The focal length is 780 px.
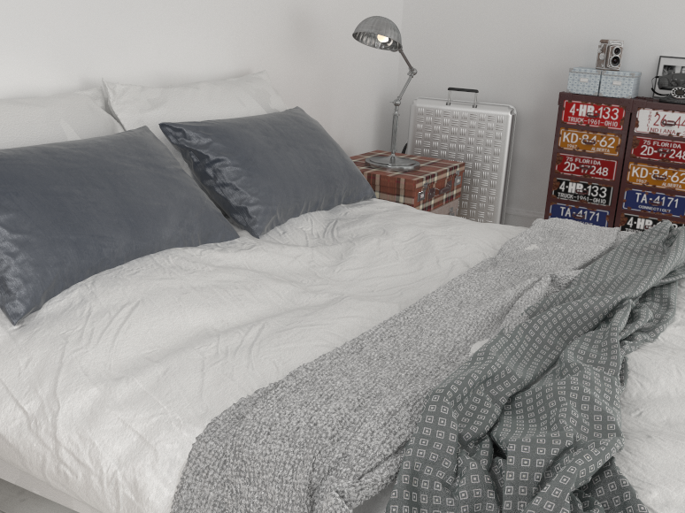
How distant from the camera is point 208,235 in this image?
226 centimetres

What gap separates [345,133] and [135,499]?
3.16m

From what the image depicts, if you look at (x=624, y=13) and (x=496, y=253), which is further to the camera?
(x=624, y=13)

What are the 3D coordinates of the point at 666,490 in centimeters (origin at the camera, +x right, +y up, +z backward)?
(52, -38, -126)

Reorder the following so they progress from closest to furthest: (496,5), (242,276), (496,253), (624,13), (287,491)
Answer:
1. (287,491)
2. (242,276)
3. (496,253)
4. (624,13)
5. (496,5)

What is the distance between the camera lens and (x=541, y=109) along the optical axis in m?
4.45

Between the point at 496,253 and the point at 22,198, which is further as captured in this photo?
the point at 496,253

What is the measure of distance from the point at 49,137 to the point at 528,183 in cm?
308

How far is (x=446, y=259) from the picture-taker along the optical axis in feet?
7.76

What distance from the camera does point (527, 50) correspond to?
4407 millimetres

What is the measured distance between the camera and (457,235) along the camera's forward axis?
2.55 metres

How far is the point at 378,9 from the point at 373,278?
2607 mm

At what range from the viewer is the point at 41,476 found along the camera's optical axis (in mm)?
1531

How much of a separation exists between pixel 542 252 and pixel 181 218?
1090mm

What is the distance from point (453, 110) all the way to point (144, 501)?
11.1ft

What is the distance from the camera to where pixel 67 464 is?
58.7 inches

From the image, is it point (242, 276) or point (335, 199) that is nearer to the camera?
point (242, 276)

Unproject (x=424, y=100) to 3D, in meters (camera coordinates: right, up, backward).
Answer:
(0.47, 0.89, -4.44)

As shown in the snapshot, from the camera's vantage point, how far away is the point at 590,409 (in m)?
1.35

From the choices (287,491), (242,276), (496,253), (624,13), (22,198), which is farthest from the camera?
(624,13)

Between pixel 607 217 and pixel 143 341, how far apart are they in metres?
3.07

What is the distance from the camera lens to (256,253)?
225 cm

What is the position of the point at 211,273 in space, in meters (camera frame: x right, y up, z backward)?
(-0.33, -0.04, -2.03)
